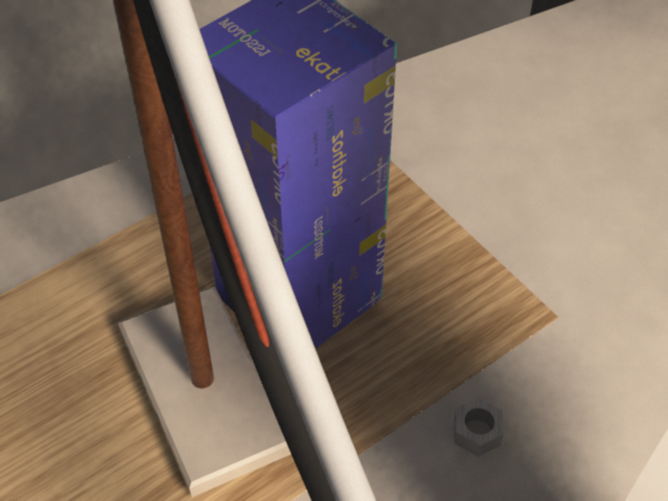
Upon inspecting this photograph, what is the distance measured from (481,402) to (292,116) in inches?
8.44

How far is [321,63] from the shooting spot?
0.475m

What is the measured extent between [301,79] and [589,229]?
0.285m

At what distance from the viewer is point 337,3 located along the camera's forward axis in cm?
50.1

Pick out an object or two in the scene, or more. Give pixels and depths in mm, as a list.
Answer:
- box (313,144): 487 mm

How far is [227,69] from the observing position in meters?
0.472

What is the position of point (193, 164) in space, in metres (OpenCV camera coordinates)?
(-0.049, -0.030, 0.367)

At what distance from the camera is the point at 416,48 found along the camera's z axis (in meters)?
1.226

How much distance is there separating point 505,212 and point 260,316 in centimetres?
34.7

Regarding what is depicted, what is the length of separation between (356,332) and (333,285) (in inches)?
2.06

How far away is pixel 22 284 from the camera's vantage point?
25.65 inches

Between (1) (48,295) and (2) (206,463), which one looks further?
(1) (48,295)

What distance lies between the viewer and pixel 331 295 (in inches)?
23.37

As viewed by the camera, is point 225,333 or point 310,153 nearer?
point 310,153

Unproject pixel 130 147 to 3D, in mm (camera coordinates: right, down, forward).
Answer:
(-218, -111, 1126)

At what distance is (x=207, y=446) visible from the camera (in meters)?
0.566

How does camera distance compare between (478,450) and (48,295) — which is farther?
(48,295)

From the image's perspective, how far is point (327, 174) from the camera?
512 millimetres
